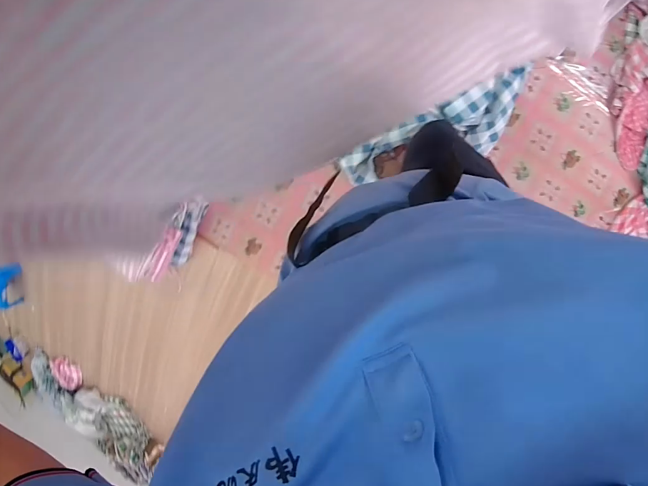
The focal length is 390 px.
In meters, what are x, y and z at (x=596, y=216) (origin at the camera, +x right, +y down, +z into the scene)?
(1.015, -0.077, 1.179)

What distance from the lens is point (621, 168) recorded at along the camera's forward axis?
1080 mm

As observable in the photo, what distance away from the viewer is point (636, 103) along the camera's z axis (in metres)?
0.950

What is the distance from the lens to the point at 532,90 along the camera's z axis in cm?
107.6

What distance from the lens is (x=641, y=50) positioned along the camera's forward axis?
885 mm

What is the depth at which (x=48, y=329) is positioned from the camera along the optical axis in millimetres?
2171

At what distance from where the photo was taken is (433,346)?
0.592ft

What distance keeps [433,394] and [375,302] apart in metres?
0.062

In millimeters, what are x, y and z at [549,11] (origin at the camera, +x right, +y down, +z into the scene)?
(372, -391, 479)

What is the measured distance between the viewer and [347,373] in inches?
7.41

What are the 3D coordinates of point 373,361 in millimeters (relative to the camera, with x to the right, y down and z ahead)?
(24, 60, 188)

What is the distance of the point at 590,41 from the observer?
1.835 feet

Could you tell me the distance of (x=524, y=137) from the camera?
1.144 m
